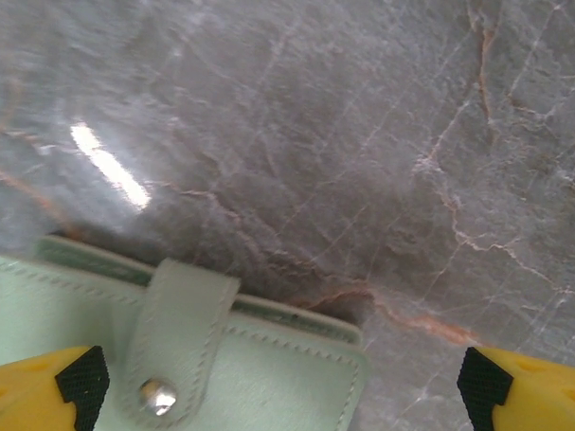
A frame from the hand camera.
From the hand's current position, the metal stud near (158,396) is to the left.
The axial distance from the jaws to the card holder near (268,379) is 0.2 in.
